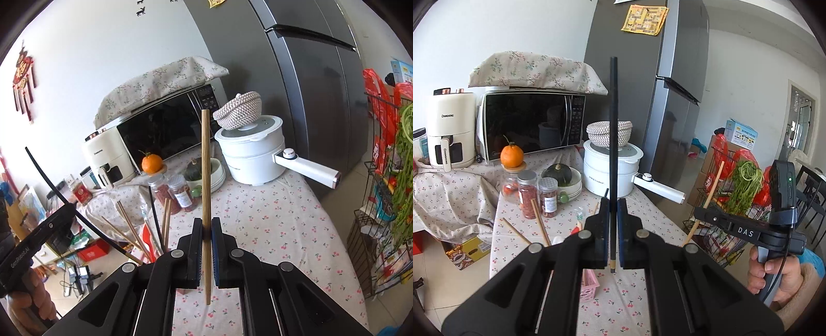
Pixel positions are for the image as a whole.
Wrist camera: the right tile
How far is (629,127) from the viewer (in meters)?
0.58

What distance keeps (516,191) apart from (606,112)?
0.61m

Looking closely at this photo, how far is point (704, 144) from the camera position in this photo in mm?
2511

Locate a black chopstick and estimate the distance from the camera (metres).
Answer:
(613, 134), 0.107 metres

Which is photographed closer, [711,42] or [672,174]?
[672,174]

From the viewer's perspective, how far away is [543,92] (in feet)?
1.68

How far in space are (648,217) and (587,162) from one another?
0.30 m

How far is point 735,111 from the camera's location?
209.8 centimetres

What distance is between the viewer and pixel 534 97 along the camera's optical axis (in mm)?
489

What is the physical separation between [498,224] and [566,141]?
461 millimetres

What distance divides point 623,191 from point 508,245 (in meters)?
0.45

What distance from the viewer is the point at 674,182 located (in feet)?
4.40

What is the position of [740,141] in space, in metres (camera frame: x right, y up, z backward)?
(0.889, 0.185, -0.916)

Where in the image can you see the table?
(620, 309)

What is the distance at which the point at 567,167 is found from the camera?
56.8 centimetres

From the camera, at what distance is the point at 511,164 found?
16.45 inches

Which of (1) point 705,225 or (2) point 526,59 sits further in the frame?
(1) point 705,225

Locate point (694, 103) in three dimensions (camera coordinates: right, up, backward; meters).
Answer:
(0.587, 0.488, -1.063)

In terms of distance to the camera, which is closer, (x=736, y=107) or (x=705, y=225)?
(x=705, y=225)
